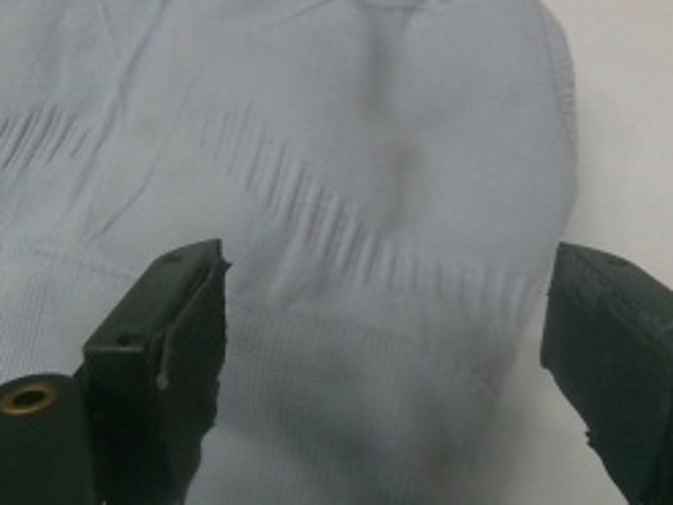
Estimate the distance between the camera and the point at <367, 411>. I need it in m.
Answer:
0.110
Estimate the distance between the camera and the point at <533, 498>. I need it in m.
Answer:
0.154
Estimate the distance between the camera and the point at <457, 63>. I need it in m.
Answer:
0.177
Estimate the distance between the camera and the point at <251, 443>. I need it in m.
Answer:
0.110
